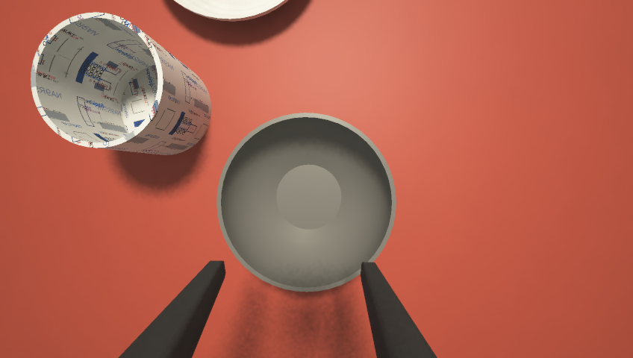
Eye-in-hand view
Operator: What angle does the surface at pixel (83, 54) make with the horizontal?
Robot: 90°
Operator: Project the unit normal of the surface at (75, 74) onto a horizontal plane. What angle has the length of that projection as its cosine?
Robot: 0°
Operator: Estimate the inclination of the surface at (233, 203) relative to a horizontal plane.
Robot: 67°
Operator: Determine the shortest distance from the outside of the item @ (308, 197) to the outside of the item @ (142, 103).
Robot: 4.4 cm
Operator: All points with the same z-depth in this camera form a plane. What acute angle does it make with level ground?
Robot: 2°
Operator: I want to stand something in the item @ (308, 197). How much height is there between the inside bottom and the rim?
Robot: 4.3 cm
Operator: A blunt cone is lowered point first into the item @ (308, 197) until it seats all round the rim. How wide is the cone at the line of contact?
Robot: 11.9 cm
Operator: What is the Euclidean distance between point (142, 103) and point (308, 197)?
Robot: 16.5 cm
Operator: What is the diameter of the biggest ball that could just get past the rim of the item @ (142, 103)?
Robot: 7.5 cm
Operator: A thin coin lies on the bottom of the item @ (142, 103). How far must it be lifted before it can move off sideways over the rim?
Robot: 6.6 cm
